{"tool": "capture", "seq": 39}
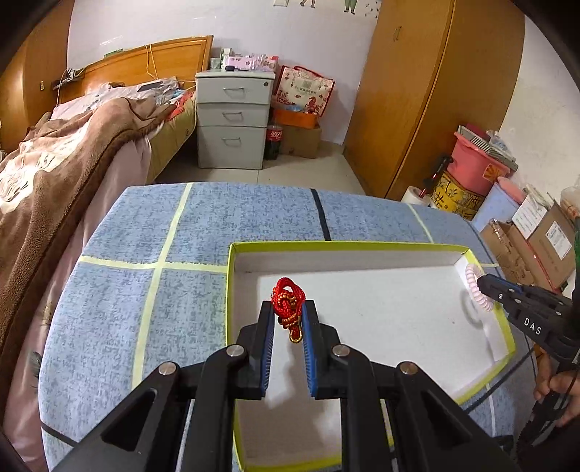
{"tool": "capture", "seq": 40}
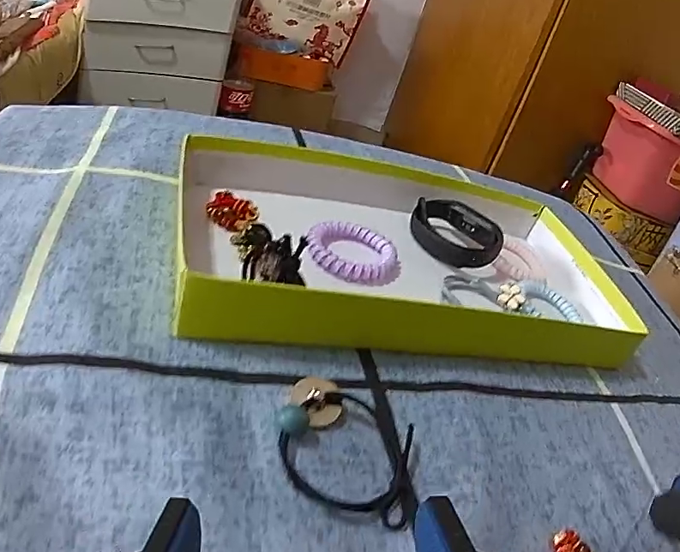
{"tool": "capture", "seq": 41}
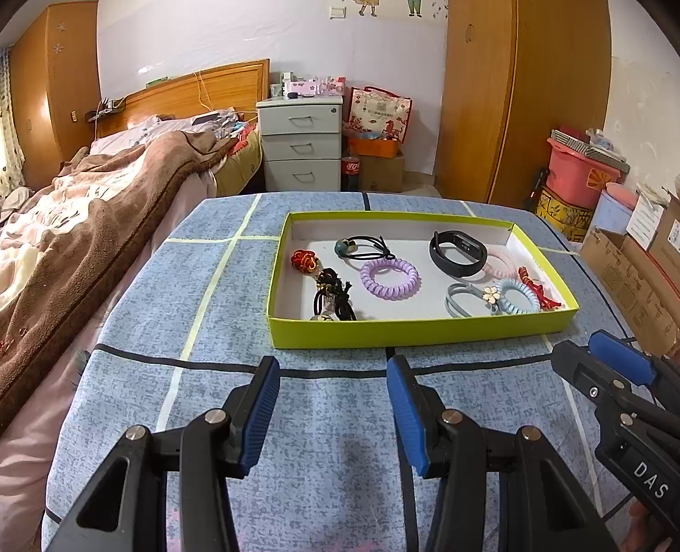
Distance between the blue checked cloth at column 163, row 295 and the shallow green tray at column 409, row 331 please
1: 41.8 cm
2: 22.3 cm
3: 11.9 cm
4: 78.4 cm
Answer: 2
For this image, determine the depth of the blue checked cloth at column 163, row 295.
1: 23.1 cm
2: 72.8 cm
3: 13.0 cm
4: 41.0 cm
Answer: 1
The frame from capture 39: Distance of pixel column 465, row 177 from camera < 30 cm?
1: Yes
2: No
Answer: 2
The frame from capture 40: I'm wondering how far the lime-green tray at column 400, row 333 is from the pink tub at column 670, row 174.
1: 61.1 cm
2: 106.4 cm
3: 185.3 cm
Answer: 2
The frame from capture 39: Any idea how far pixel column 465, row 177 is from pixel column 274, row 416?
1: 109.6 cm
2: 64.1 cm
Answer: 1
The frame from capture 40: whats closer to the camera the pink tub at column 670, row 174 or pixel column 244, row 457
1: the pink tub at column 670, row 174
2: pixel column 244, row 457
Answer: 2
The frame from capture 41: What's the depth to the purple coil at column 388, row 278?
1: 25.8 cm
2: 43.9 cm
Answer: 1
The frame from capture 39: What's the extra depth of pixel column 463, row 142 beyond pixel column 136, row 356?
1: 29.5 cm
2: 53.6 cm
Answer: 2
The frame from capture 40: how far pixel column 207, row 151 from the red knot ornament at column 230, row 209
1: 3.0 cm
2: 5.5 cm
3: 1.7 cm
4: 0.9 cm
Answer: 2
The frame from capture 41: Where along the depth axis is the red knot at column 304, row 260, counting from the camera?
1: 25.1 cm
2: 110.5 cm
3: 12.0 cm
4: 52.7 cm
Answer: 1
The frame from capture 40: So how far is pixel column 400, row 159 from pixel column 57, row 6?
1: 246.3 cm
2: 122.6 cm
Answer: 2
